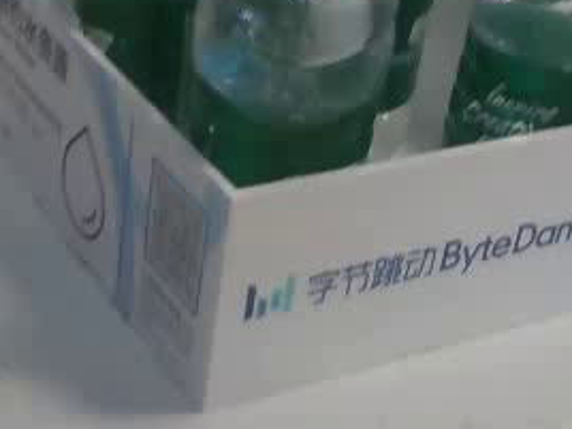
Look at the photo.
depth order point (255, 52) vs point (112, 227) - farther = point (112, 227)
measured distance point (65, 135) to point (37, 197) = 4 centimetres
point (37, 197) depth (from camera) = 50 centimetres
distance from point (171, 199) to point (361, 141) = 6 centimetres
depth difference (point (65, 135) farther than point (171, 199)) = 6 centimetres
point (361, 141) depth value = 40 centimetres
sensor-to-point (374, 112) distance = 41 centimetres
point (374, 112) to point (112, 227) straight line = 10 centimetres
